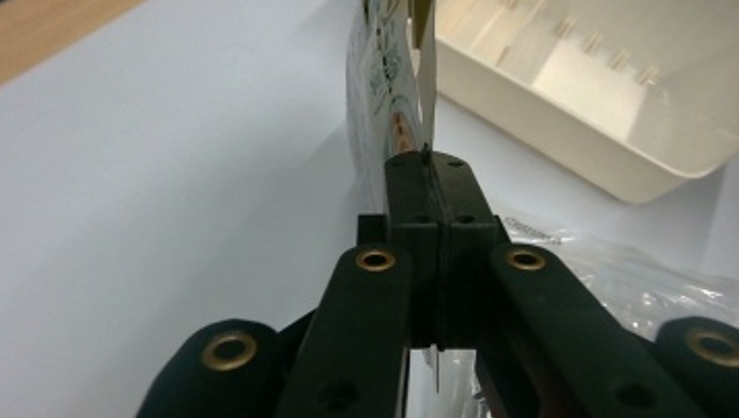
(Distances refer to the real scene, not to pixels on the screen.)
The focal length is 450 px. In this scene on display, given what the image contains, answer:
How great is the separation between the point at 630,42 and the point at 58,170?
39.2 centimetres

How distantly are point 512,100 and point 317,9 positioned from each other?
0.160 metres

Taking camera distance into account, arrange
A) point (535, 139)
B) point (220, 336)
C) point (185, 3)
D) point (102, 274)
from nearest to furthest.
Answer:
point (220, 336) → point (102, 274) → point (535, 139) → point (185, 3)

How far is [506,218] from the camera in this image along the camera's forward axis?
0.274m

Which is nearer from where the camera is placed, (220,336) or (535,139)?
(220,336)

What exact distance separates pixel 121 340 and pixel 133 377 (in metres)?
0.018

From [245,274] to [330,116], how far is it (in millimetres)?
114

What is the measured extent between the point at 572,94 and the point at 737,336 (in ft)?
1.023

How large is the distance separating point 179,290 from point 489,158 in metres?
0.201

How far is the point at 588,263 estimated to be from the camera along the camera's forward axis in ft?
0.887

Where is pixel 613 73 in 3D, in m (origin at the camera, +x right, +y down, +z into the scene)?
(0.197, -0.109, 0.350)

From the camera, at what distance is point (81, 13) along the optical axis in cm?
30.5

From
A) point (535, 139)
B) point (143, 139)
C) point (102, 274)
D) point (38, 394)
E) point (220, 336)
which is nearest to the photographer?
point (220, 336)

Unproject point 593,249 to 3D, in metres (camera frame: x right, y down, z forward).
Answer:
(0.142, 0.026, 0.277)

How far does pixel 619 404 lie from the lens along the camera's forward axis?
0.157 ft

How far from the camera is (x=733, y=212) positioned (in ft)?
1.022

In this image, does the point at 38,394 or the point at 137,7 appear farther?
the point at 137,7

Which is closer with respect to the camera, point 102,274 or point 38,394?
point 38,394

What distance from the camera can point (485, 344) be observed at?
85 mm

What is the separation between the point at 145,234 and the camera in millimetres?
236

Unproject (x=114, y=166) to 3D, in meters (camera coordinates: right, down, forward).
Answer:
(-0.137, -0.023, 0.250)

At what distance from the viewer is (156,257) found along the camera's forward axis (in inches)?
9.10

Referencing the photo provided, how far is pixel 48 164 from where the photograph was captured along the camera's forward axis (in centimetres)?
24.4
